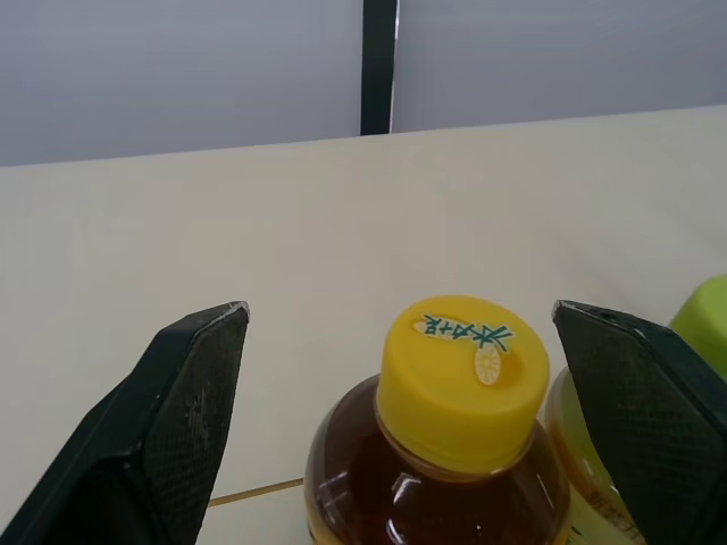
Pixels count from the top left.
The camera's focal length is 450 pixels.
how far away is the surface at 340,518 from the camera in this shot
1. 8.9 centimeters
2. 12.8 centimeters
1

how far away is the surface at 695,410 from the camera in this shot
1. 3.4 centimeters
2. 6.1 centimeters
2

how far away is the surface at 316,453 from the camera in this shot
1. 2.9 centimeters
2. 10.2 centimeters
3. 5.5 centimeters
2

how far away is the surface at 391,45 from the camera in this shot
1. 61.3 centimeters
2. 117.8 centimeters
1

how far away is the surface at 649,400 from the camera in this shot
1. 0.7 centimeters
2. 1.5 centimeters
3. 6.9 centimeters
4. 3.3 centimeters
3

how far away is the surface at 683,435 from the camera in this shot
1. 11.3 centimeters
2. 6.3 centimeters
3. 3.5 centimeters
2

